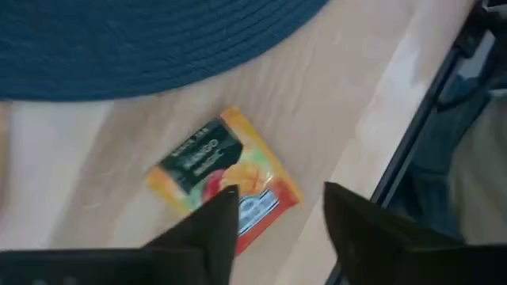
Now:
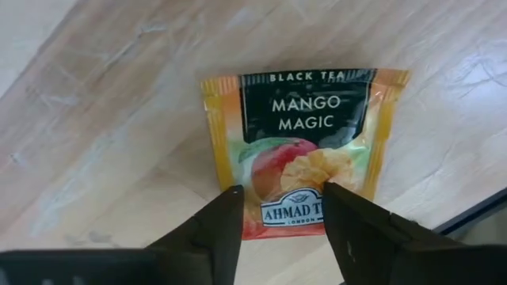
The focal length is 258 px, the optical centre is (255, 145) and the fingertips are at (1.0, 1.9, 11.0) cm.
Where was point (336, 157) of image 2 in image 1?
[242, 166]
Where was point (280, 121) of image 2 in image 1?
[194, 172]
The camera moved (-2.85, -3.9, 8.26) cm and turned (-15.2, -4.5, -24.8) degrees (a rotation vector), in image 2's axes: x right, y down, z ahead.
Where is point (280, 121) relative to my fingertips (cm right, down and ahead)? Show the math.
In image 1: (194, 172)
Lens distortion: small
Without the rotation = (194, 172) rotated by (15.2, 4.5, 24.8) degrees = (223, 81)
Shift in x = 223 - 280 = -57 px
Pixels from centre = 223 - 255 = -32 px
Depth = (focal length * move right - pixels from centre * move ahead) / shift = (258 * (-2.85) - (-32) * 8.26) / (-57) = (-735.3 - (-264.32)) / (-57) = -470.98 / (-57) = 8.3 cm
Right of the camera = (x - centre x) * depth / focal length = (280 - 255) * 8.3 / 258 = 0.8 cm
Down from the camera = (y - centre y) * depth / focal length = (121 - 145) * 8.3 / 258 = -0.8 cm
From the fingertips = (right, down, depth) - fingertips = (0.8, -0.8, 8.3) - (1.0, 1.9, 11.0) = (-0.2, -2.7, -2.7) cm
Would the fingertips close on that exact spot? no
